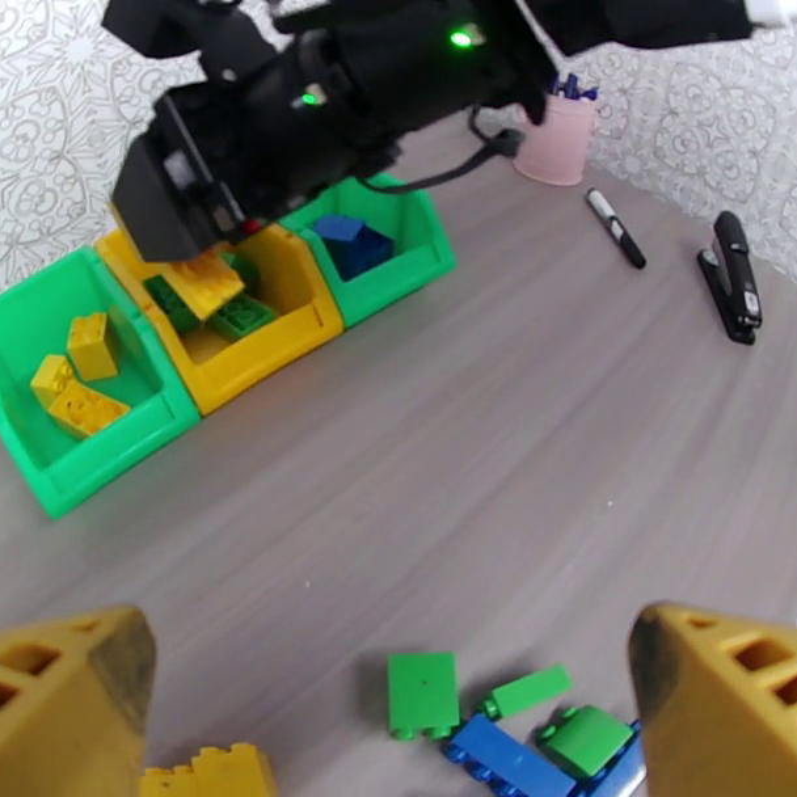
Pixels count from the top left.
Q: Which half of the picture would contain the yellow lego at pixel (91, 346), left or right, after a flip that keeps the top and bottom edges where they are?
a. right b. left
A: a
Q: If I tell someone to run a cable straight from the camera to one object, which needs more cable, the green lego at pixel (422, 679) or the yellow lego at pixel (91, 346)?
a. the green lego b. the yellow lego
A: b
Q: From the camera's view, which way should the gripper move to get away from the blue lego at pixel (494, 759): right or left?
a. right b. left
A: b
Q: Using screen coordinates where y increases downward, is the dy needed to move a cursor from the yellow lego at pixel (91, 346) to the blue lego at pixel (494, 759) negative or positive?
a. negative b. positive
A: b
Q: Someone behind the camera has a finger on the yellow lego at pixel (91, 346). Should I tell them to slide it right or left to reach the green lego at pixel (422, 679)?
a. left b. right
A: b
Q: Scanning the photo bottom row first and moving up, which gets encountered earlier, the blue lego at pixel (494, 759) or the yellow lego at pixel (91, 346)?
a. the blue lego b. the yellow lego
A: a
